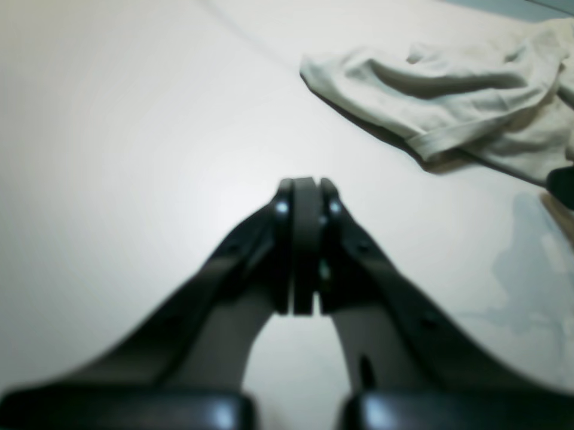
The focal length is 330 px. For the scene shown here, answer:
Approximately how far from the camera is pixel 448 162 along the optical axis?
0.32 metres

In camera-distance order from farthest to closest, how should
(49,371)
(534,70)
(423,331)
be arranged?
(534,70) → (49,371) → (423,331)

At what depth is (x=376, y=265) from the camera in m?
0.08

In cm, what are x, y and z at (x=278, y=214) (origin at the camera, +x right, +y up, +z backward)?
(-0.3, 0.0, -10.1)

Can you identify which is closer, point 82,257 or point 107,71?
point 82,257

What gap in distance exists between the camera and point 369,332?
0.241ft

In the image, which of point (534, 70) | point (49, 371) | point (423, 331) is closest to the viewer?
point (423, 331)

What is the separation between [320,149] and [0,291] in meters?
0.27

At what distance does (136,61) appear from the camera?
0.35 metres

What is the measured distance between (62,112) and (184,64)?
0.13m

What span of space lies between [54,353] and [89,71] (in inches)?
10.60

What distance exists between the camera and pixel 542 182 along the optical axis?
30.6cm

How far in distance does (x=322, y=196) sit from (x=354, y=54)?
0.28 m

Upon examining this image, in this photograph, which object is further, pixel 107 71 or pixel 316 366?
pixel 107 71

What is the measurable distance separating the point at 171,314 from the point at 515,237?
0.31 metres

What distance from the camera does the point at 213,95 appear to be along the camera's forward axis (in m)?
0.33

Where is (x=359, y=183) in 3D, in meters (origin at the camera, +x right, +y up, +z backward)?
(0.066, 0.029, -0.295)

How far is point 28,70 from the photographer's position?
0.33 m

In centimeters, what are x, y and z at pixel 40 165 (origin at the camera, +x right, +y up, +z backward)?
(-20.6, 4.2, -28.0)

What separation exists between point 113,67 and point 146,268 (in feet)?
0.75

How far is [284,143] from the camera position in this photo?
311mm

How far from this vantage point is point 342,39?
15.52 inches

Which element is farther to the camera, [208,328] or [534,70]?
[534,70]
